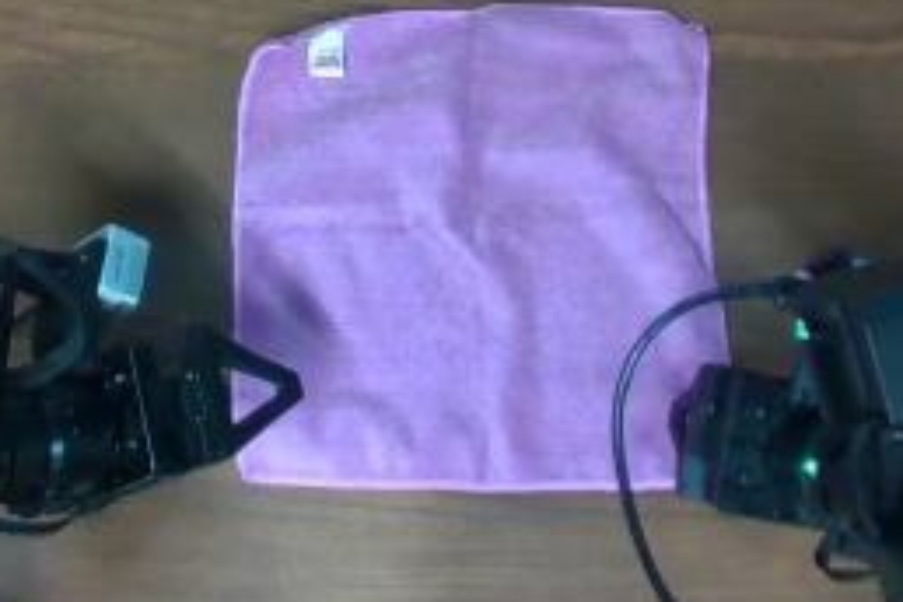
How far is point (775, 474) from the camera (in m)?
0.747
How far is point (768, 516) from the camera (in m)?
0.752
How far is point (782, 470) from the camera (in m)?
0.740
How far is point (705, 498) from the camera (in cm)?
75.8
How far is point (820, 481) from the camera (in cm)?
70.5
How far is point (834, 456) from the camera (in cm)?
71.0
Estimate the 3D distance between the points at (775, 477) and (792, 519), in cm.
2.5
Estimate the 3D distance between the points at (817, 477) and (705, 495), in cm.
6.6
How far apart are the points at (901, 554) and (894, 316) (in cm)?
9.2
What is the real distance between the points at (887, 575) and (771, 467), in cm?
14.1
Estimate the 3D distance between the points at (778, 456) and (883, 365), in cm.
12.9
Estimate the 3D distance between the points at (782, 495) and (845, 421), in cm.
9.7
